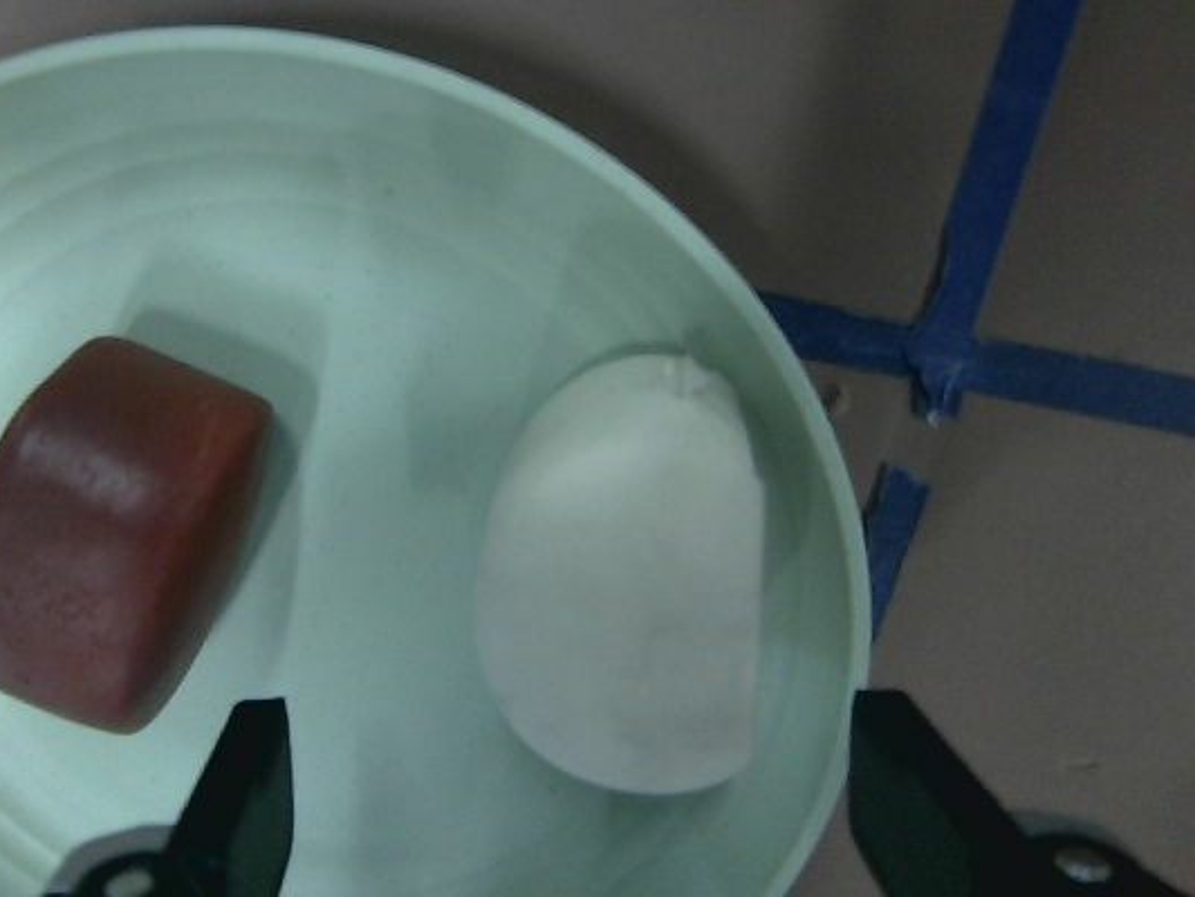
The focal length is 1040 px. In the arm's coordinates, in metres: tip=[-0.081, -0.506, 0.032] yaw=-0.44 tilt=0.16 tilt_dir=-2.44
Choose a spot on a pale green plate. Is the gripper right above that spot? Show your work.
Pale green plate: pixel (366, 182)
Where the gripper would land: (564, 735)
Gap right in the image ≈ -0.032 m
Gap up in the image ≈ 0.082 m
Image right, in the arm's axes = (cos(yaw), sin(yaw)) = (cos(-0.44), sin(-0.44)) = (0.905, -0.426)
Image up, in the arm's axes = (-sin(yaw), cos(yaw)) = (0.426, 0.905)
Move = gap right * image right + gap up * image up = -0.032 * (0.905, -0.426) + 0.082 * (0.426, 0.905) = (0.006, 0.088) m
Target = tip + move = (-0.081, -0.506) + (0.006, 0.088) = (-0.075, -0.418) m
Length of the move = sqrt(0.006^2 + 0.088^2) = 0.088 m
Lined up (within 0.02 m)? 0.088 >= 0.02, so no
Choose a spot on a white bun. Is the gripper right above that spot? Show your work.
White bun: pixel (624, 572)
Where the gripper would land: (564, 735)
Gap right in the image ≈ 0.009 m
Gap up in the image ≈ 0.028 m
Image right, in the arm's axes = (cos(yaw), sin(yaw)) = (cos(-0.44), sin(-0.44)) = (0.905, -0.426)
Image up, in the arm's axes = (-sin(yaw), cos(yaw)) = (0.426, 0.905)
Move = gap right * image right + gap up * image up = 0.009 * (0.905, -0.426) + 0.028 * (0.426, 0.905) = (0.020, 0.022) m
Target = tip + move = (-0.081, -0.506) + (0.020, 0.022) = (-0.061, -0.484) m
Length of the move = sqrt(0.020^2 + 0.022^2) = 0.030 m
Lined up (within 0.02 m)? 0.030 >= 0.02, so no
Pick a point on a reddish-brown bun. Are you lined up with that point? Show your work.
Reddish-brown bun: pixel (106, 525)
Where the gripper would land: (564, 735)
Gap right in the image ≈ -0.067 m
Gap up in the image ≈ 0.036 m
Image right, in the arm's axes = (cos(yaw), sin(yaw)) = (cos(-0.44), sin(-0.44)) = (0.905, -0.426)
Image up, in the arm's axes = (-sin(yaw), cos(yaw)) = (0.426, 0.905)
Move = gap right * image right + gap up * image up = -0.067 * (0.905, -0.426) + 0.036 * (0.426, 0.905) = (-0.045, 0.061) m
Target = tip + move = (-0.081, -0.506) + (-0.045, 0.061) = (-0.126, -0.445) m
Length of the move = sqrt((-0.045)^2 + 0.061^2) = 0.076 m
Lined up (within 0.02 m)? 0.076 >= 0.02, so no
